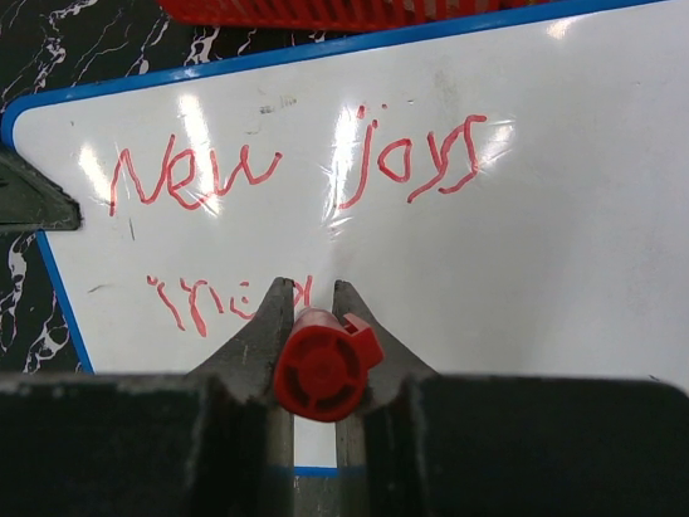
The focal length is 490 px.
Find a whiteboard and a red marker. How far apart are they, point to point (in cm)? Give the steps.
Whiteboard: at (524, 227), depth ≈ 19.6 cm
Red marker: at (326, 359), depth ≈ 7.4 cm
Difference in the image plane ≈ 8.3 cm
Depth difference = 19.6 - 7.4 = 12.2 cm
Straight-line distance = √(difference in the image plane² + depth difference²) = √(8.3² + 12.2²) = 14.8 cm
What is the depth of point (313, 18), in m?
0.367
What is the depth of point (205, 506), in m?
0.041
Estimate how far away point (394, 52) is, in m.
0.186
